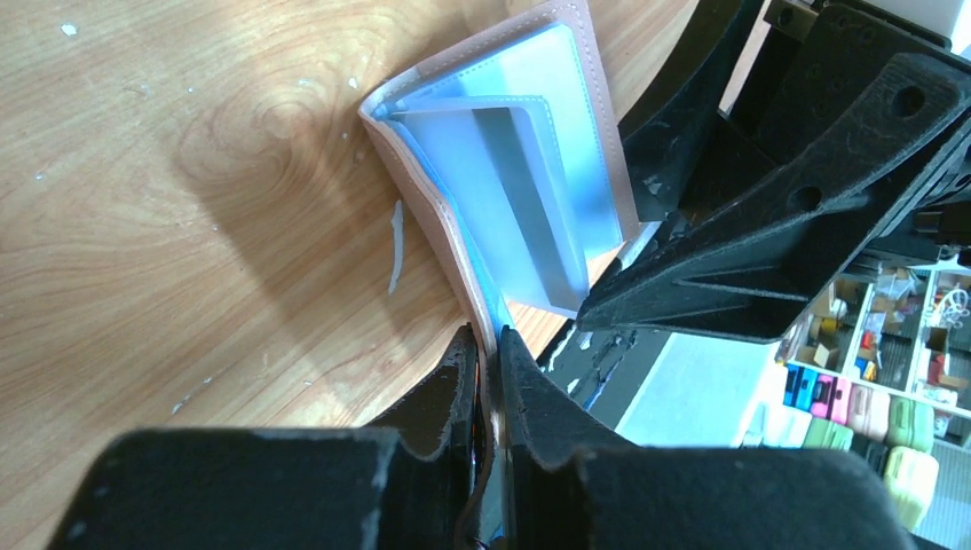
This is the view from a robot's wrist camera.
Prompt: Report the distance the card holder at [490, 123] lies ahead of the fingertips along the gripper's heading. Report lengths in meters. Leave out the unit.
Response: 0.037

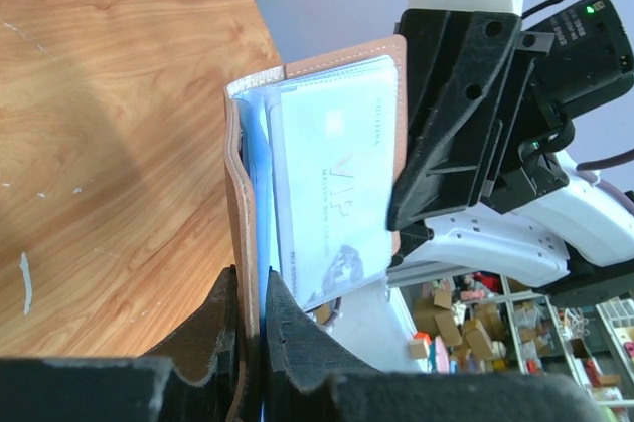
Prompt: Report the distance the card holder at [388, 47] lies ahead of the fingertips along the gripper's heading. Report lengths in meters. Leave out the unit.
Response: 0.079

